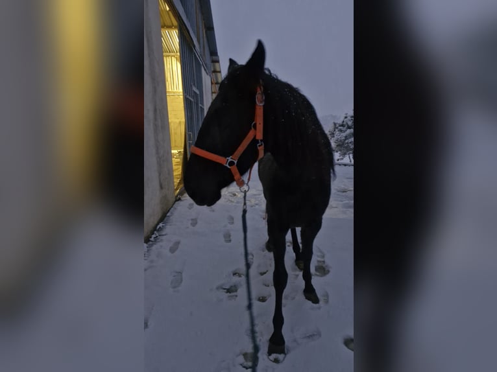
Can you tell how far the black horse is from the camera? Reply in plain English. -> From the lens, the black horse is about 5.9 ft away.
